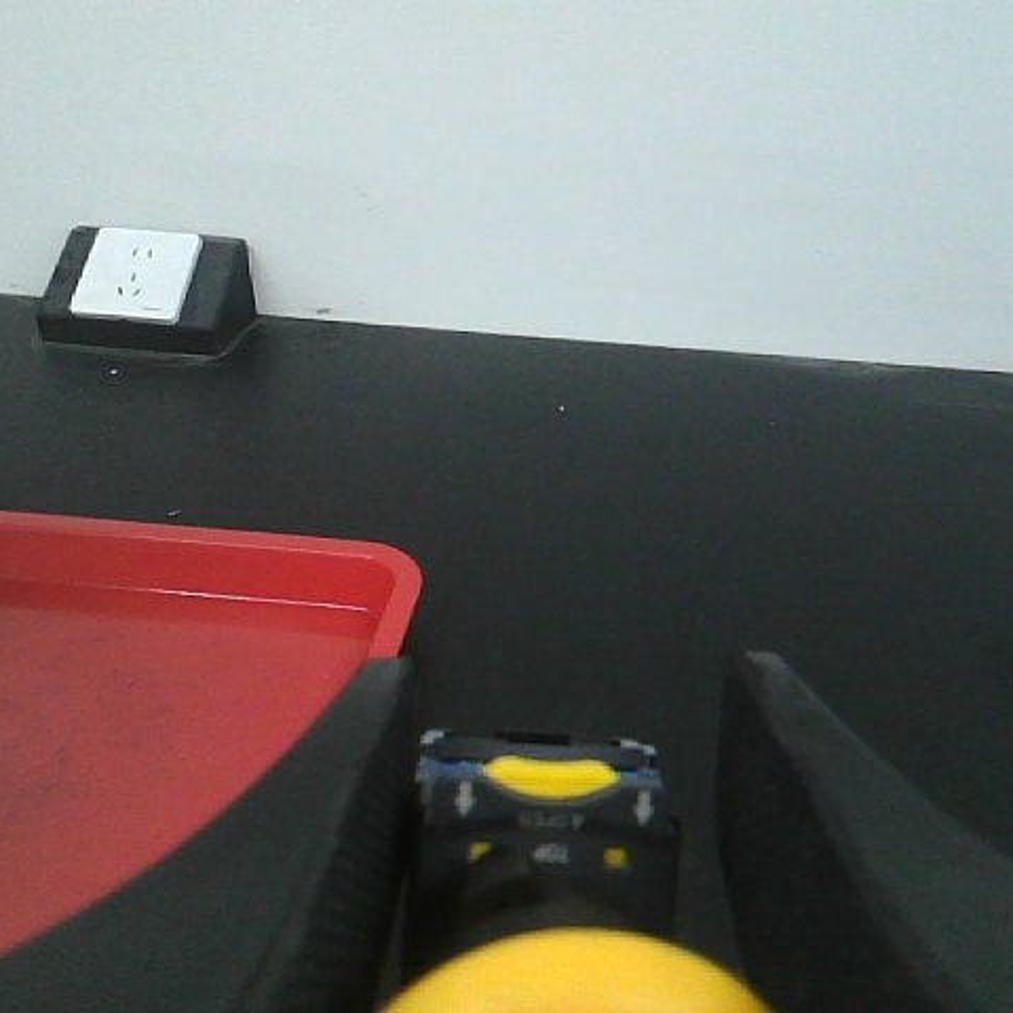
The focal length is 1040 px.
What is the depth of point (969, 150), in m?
0.793
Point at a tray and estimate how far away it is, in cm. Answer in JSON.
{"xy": [102, 676], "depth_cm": 52.2}
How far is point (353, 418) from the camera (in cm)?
76.6
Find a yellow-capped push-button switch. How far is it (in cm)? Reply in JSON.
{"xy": [543, 779], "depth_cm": 10.6}
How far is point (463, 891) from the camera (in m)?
0.100
